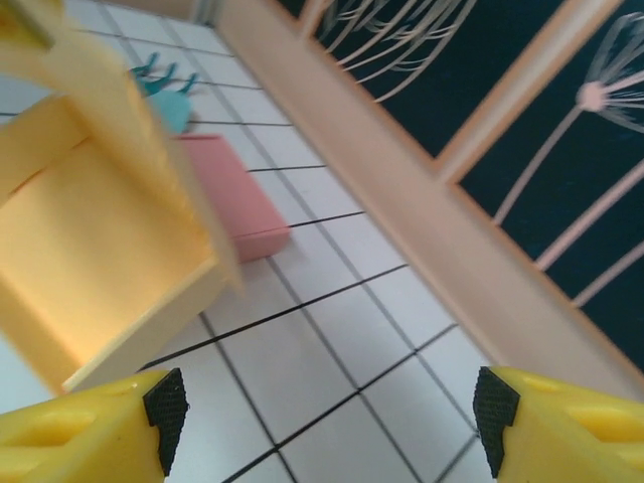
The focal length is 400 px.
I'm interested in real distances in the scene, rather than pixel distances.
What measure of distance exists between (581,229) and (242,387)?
0.387m

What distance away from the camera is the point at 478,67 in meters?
0.474

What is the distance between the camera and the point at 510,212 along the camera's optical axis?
47.7 centimetres

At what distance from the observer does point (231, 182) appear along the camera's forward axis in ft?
1.365

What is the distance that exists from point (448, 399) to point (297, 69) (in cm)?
56.2

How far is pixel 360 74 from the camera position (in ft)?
1.945

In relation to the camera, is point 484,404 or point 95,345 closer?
point 484,404

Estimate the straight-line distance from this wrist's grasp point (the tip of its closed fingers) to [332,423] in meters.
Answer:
0.269

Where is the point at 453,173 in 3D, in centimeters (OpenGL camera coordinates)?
(17.2, 9.4, -51.9)

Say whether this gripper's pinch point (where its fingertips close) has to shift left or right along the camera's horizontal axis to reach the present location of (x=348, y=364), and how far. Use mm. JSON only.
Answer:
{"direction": "right", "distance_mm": 24}

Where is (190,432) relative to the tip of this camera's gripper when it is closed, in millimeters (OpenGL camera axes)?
(-95, -97, -186)

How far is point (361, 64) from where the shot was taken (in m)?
0.589

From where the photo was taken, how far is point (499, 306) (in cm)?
50.5

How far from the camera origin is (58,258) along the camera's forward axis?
25.6 cm

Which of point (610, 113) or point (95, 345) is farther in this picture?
point (610, 113)

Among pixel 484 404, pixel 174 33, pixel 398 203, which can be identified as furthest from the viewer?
pixel 174 33

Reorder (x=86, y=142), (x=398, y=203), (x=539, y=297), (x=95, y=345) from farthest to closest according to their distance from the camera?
(x=398, y=203) > (x=539, y=297) > (x=86, y=142) > (x=95, y=345)

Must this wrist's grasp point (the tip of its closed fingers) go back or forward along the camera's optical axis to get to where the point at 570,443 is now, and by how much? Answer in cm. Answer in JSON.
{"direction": "back", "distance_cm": 3.3}

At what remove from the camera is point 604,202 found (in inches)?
16.17

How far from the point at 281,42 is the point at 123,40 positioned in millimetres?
255

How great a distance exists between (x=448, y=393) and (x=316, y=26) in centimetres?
57.2

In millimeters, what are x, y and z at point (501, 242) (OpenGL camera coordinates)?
(223, 5, -490)

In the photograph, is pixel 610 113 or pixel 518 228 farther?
pixel 518 228

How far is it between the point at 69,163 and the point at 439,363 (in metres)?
0.398

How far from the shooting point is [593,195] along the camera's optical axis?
0.416 m

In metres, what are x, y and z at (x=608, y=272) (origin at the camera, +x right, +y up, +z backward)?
(0.304, -0.028, -0.418)

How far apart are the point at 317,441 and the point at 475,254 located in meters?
0.319
